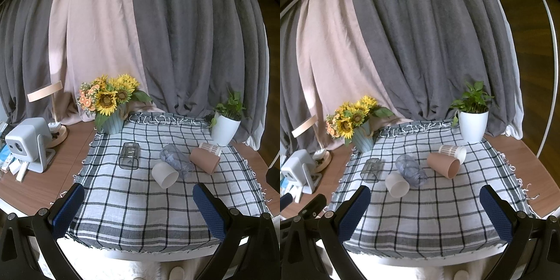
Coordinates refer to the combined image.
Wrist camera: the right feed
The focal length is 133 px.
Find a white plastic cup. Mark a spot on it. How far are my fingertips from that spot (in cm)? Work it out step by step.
Where the fingertips would meet: at (425, 184), depth ≈ 12.9 cm
White plastic cup: at (397, 185), depth ≈ 38.9 cm
Forward = object depth - fingertip depth = 38.9 - 12.9 = 26.0 cm
Right of the fingertips ≈ -8.5 cm
Down from the fingertips ≈ 7.6 cm
Distance = sqrt(forward^2 + right^2 + down^2) = sqrt(26.0^2 + (-8.5)^2 + 7.6^2) = 28.4 cm
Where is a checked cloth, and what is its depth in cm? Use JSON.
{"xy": [433, 219], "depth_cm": 33.6}
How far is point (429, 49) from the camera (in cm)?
46.2
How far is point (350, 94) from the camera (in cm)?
60.2
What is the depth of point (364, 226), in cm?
32.8
